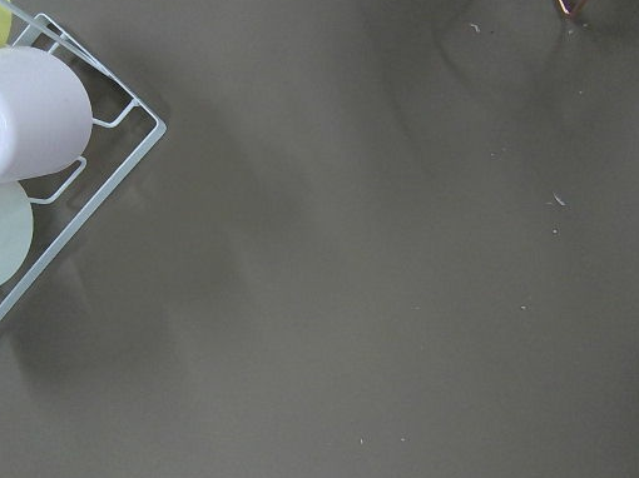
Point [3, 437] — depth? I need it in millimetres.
Maybe 419 mm.
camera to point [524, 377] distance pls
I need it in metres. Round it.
0.38 m, roughly.
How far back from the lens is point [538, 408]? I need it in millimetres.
Looks like 374 mm.
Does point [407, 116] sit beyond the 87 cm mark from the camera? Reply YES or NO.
NO
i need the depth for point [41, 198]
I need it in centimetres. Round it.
Depth: 42 cm.
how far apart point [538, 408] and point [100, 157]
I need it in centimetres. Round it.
It comes to 34 cm.
